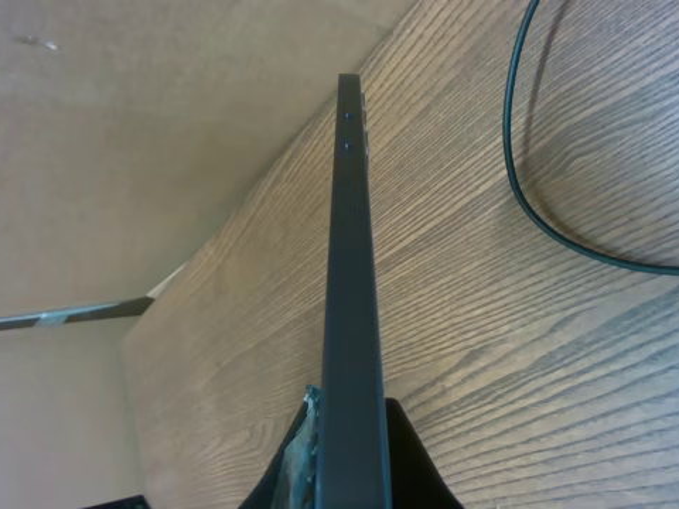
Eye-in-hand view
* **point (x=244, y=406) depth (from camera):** 59 cm
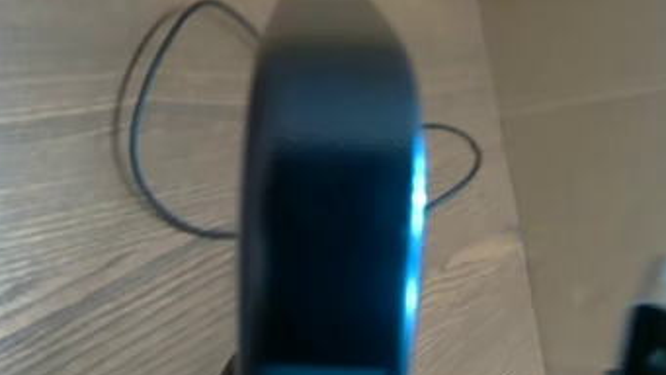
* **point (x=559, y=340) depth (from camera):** 99 cm
